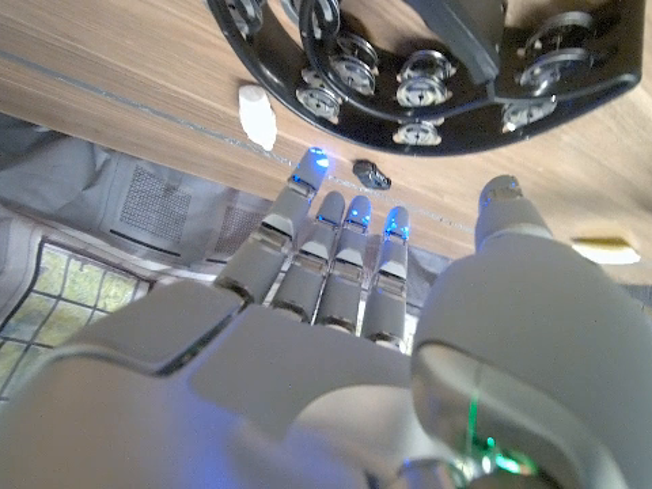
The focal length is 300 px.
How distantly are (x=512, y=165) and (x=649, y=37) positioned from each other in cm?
16.8

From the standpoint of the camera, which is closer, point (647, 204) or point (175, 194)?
point (647, 204)

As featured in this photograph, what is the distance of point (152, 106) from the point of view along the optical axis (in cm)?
42.0

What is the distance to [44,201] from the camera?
0.59 meters

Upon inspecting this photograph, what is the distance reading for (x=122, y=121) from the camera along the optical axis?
49.4 centimetres

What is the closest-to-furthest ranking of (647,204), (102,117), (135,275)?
(647,204) → (102,117) → (135,275)

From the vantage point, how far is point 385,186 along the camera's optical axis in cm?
44.0

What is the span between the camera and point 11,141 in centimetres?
59.7

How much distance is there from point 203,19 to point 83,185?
515mm

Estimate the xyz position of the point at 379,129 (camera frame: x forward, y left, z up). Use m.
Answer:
(0.251, -0.046, 0.088)

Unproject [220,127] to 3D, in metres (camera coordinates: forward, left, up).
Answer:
(0.423, 0.135, 0.142)

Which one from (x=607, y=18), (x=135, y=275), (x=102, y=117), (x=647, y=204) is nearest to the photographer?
(x=607, y=18)

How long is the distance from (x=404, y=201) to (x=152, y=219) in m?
0.50

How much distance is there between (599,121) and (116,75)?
483 millimetres

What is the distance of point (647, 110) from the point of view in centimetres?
20.6

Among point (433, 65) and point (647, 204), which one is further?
point (647, 204)

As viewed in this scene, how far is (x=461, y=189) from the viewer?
41.6 cm

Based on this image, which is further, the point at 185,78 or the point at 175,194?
the point at 175,194

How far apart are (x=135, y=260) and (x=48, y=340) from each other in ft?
0.55

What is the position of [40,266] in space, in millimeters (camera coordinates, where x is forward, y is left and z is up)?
(569, 472, -36)

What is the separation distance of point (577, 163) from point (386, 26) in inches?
9.69

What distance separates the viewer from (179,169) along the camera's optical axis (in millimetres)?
656

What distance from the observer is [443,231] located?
25.04 inches
